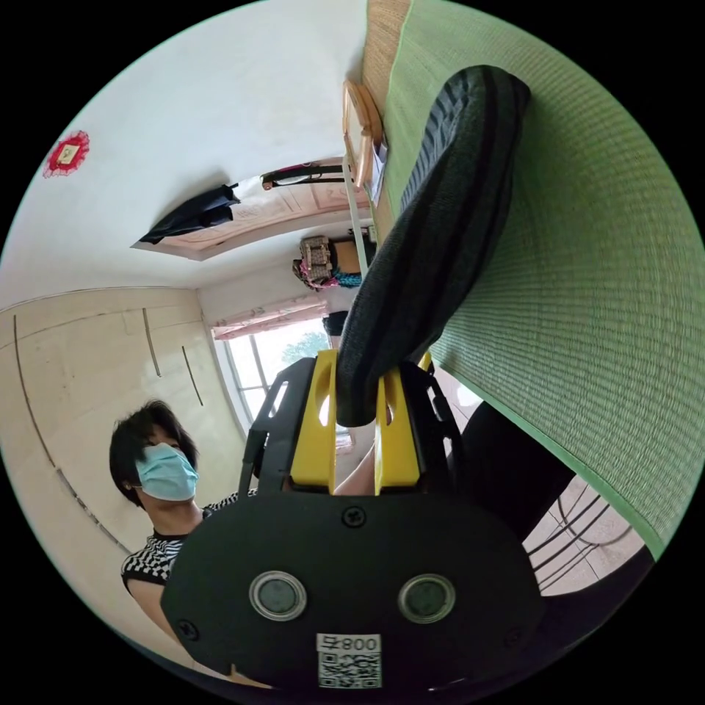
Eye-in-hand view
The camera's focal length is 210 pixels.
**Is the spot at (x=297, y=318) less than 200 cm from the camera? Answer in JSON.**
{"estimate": false}

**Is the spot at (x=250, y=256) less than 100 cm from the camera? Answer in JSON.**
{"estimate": false}

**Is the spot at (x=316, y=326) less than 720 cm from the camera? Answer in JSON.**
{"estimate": true}

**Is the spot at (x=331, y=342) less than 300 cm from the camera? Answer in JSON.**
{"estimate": false}

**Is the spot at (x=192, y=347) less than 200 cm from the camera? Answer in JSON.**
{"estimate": false}

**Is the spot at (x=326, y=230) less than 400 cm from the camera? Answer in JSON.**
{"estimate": true}

